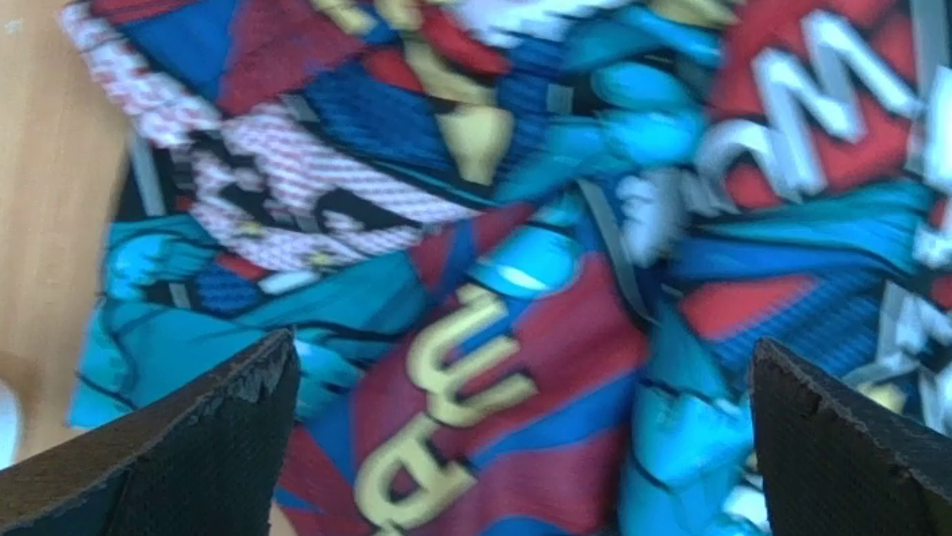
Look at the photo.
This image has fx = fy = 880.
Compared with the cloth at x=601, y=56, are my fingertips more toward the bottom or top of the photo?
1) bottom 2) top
1)

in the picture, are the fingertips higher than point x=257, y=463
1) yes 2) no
1)

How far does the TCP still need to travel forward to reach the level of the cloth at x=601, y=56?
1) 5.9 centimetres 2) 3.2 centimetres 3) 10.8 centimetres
3)

